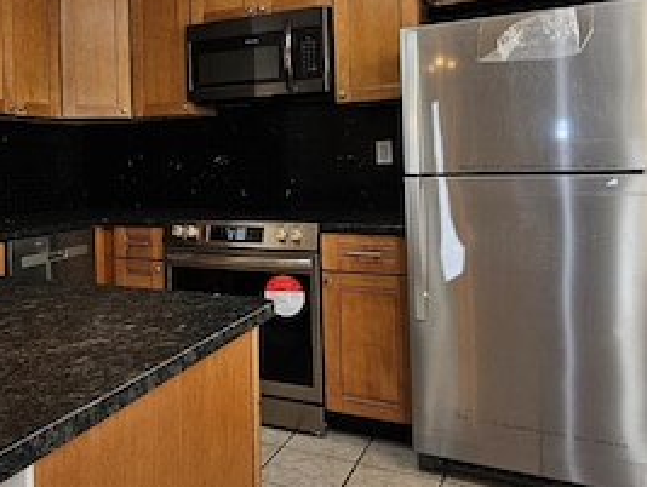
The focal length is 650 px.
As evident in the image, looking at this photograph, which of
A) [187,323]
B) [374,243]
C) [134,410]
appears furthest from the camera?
[374,243]

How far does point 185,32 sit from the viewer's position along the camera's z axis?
3.08 meters

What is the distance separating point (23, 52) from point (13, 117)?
12.6 inches

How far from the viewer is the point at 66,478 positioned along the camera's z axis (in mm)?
726

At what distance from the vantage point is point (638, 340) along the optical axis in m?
2.38

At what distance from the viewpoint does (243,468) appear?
1.19 meters

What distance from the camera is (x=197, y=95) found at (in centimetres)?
311

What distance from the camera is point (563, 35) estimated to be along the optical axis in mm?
2293

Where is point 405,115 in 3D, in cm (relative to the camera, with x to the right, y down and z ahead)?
(27, -49, 249)

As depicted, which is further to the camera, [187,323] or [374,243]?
[374,243]

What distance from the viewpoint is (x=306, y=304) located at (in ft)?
9.29

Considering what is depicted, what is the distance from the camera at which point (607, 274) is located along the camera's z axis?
7.78 feet

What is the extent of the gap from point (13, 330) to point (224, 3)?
2461 mm

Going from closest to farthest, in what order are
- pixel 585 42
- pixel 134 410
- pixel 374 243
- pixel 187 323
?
pixel 134 410, pixel 187 323, pixel 585 42, pixel 374 243

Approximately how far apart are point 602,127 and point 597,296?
0.54m

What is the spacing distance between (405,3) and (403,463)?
1836 millimetres

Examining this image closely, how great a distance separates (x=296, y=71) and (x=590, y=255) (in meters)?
1.36

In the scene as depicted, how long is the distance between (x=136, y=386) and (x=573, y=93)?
6.40 ft

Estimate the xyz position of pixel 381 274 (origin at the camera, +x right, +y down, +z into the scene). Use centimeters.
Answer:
(19, 10, 275)

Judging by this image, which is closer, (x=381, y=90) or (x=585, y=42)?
(x=585, y=42)

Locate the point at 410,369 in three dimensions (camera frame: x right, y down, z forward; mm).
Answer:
(281, 451, 2697)

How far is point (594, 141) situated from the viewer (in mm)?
2321

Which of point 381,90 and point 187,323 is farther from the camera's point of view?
point 381,90
